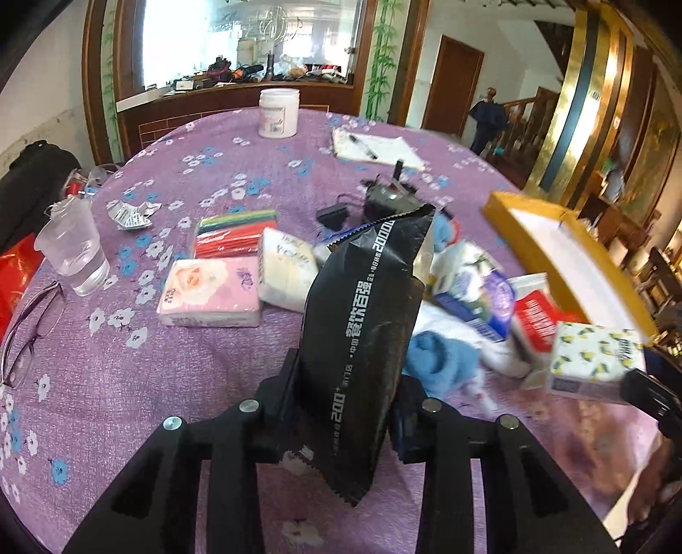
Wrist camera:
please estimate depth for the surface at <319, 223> about 0.277 m
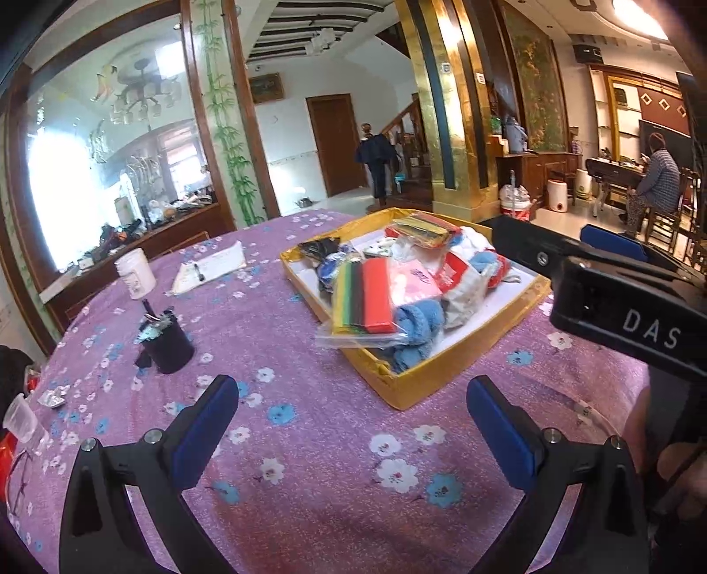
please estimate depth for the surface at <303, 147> about 4.345 m
